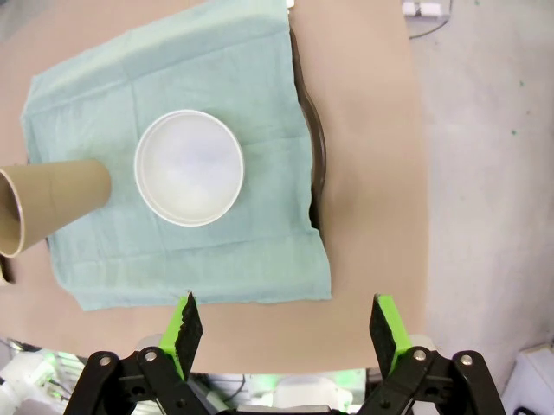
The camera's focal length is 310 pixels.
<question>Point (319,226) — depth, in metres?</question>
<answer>0.332 metres.</answer>
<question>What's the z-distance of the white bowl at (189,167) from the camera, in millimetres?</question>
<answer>331 millimetres.</answer>
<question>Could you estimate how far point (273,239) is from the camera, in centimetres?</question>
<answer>35.6 centimetres.</answer>
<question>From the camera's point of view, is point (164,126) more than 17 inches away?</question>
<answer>No.</answer>
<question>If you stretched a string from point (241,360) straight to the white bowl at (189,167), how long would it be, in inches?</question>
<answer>10.9 inches.</answer>
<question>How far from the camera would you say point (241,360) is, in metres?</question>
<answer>0.413 metres.</answer>
